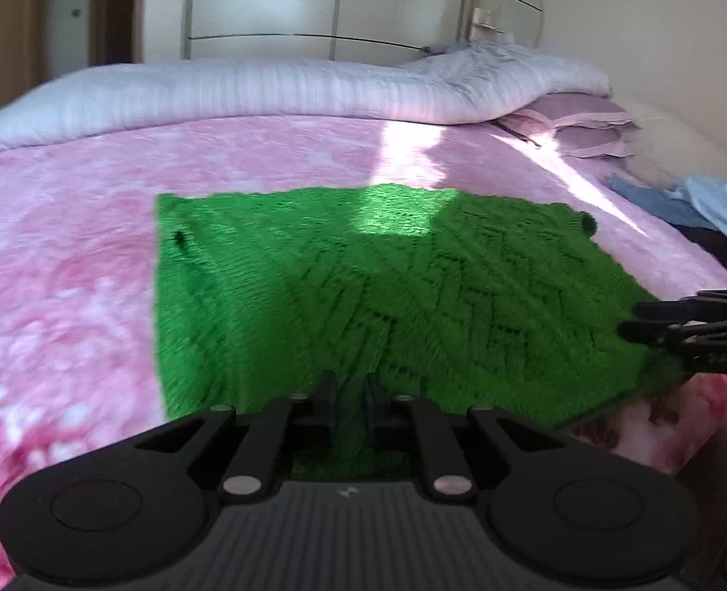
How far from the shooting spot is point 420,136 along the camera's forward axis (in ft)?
2.30

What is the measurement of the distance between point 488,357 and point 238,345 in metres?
0.12

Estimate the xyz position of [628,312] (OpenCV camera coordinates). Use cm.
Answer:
(20.9, 1.3, 22.4)

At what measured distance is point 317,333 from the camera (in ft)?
0.56

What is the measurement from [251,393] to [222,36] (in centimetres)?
226.8

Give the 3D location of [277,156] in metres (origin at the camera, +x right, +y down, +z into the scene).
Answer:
(-0.126, -0.207, 0.495)

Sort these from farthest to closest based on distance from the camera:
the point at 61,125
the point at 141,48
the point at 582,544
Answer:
1. the point at 141,48
2. the point at 61,125
3. the point at 582,544

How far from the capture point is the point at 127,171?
0.41 meters

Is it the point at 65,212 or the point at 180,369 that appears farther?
the point at 65,212

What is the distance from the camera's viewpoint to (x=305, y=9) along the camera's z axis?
1.63 m

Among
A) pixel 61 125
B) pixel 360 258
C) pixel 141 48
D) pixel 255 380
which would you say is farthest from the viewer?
pixel 141 48

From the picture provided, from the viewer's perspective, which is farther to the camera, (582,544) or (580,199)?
(580,199)

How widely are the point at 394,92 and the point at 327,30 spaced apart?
1.55 metres

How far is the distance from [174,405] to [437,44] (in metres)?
2.50

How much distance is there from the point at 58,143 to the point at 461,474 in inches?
36.87

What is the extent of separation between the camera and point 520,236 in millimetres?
285

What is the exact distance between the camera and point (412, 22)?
1.84 metres

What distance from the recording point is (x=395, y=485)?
62mm

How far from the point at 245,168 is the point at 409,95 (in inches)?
20.54

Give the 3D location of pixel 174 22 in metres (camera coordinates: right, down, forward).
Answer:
(-1.048, -1.558, 1.377)

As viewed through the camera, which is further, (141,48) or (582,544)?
(141,48)

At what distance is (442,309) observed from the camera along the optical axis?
0.20 metres

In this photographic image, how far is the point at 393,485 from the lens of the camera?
62 mm
